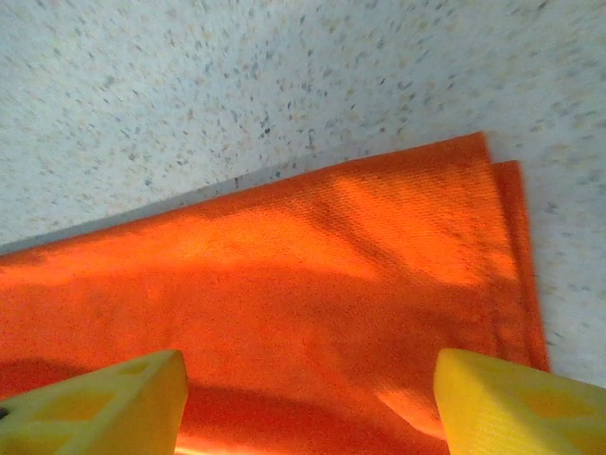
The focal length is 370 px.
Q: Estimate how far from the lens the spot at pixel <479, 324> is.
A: 13.2 cm
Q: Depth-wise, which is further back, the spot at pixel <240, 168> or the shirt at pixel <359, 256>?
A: The spot at pixel <240, 168>
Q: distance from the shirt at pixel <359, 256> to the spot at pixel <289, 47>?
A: 9.6 cm
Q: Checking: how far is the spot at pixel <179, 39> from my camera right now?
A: 18.3 cm
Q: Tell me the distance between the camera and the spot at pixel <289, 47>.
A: 16.1 cm
